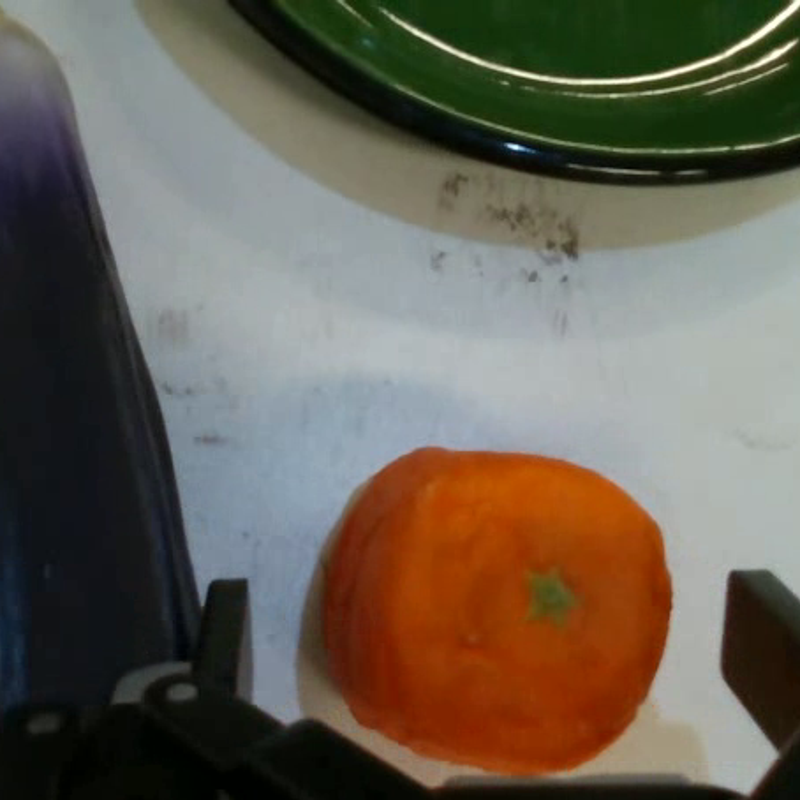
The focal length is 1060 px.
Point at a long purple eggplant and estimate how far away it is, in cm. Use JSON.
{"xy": [48, 459], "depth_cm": 18.2}
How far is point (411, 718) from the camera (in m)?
0.181
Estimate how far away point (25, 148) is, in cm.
20.6
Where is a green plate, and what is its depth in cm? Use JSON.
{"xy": [570, 87], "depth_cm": 24.6}
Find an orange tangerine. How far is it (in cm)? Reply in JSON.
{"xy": [497, 608], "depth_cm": 17.8}
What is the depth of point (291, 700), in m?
0.221
